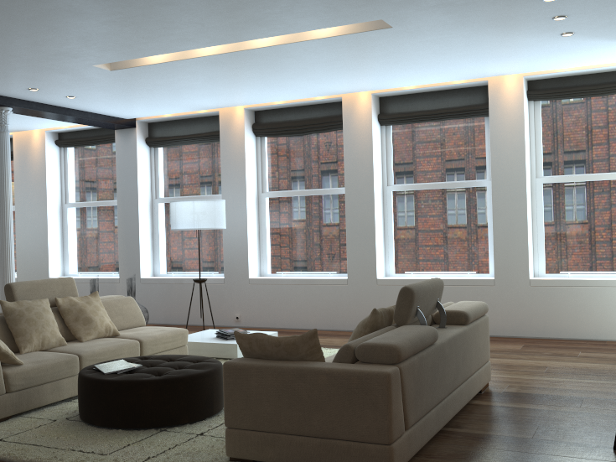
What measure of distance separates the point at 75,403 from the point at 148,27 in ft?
10.00

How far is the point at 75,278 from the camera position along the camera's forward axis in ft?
37.5

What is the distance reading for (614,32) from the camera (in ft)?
21.9

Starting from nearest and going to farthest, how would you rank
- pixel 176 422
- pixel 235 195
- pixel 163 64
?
1. pixel 176 422
2. pixel 163 64
3. pixel 235 195

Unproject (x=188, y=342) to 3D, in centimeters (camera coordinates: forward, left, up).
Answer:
(776, 125, -117)

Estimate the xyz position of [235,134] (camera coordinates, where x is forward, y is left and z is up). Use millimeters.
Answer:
(10178, 991, 1325)

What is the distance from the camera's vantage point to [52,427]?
16.7 ft

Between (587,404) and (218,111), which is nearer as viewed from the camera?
(587,404)

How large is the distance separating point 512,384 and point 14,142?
9043 mm

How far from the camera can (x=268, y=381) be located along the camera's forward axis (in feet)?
13.4

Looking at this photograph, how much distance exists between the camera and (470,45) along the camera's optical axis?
699 cm

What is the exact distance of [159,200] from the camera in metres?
11.1

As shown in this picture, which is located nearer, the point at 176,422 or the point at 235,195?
the point at 176,422

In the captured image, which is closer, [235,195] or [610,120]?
[610,120]

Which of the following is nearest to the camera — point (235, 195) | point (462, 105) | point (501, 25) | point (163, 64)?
point (501, 25)

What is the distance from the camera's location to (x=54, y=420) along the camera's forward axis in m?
5.27

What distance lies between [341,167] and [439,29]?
3722 mm

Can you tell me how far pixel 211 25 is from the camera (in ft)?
19.6

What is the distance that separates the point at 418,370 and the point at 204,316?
653 centimetres

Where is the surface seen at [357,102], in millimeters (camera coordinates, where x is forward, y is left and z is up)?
(9426, -625, 1625)

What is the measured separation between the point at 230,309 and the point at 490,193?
3814 millimetres

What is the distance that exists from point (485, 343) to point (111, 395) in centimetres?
291

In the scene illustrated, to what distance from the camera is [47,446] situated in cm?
462
